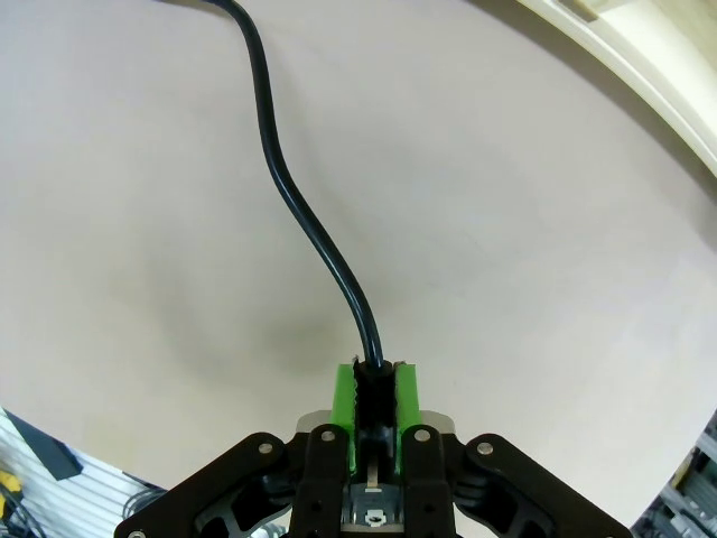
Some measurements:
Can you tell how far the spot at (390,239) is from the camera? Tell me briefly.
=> The distance between the lens and the spot at (390,239) is 23.3 cm.
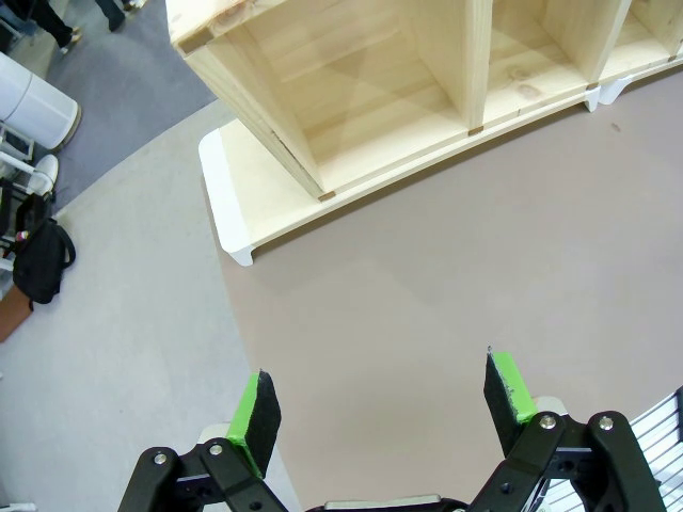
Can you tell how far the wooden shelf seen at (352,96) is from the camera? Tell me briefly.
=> The distance between the lens and the wooden shelf seen at (352,96) is 45.3 cm.
